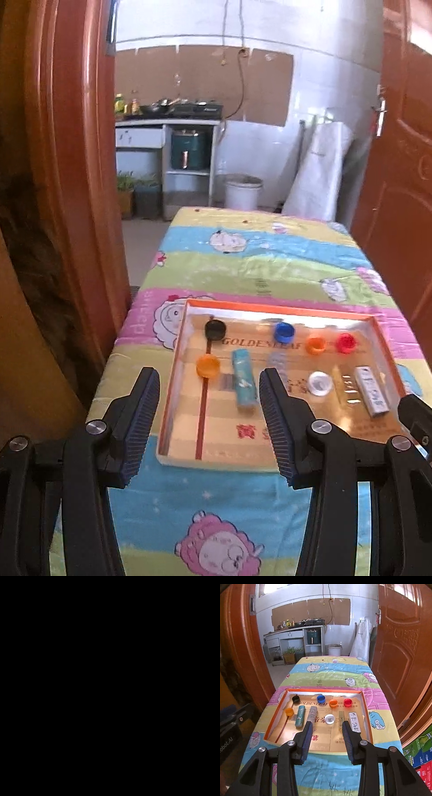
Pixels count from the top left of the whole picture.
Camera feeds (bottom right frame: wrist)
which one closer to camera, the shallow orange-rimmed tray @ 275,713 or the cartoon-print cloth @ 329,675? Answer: The shallow orange-rimmed tray is nearer.
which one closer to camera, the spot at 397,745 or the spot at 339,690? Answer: The spot at 397,745 is nearer.
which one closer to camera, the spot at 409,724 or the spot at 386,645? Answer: The spot at 409,724 is nearer.
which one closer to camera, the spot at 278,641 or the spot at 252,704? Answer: The spot at 252,704 is nearer.
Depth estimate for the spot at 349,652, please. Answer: 208.3 cm.
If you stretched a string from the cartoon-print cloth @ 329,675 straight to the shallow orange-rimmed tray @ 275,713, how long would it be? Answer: roughly 32.1 cm
